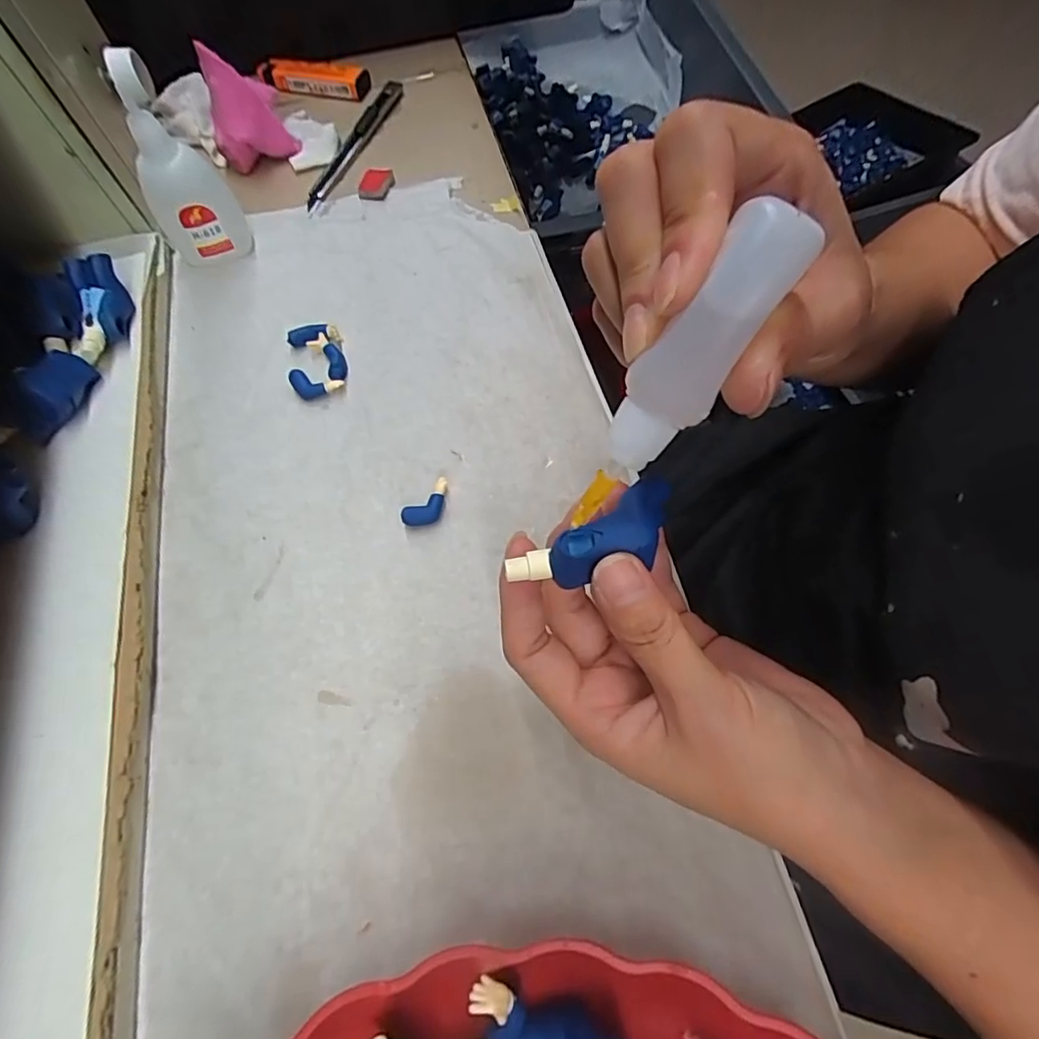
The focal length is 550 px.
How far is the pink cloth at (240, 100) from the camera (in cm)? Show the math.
Opposite edges: (194, 41), (257, 164)
Real size across the line of sight ≈ 8.9 cm
Size in the image = √((257 - 194)² + (164 - 41)²) = 138 px
Distance from the camera = focal length × real size / size in the image = 550 × 8.9 / 138 = 35.5 cm
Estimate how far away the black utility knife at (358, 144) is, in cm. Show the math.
Opposite edges: (400, 82), (306, 207)
Real size across the line of sight ≈ 10.7 cm
Size in the image = √((400 - 306)² + (207 - 82)²) = 156 px
Distance from the camera = focal length × real size / size in the image = 550 × 10.7 / 156 = 37.7 cm
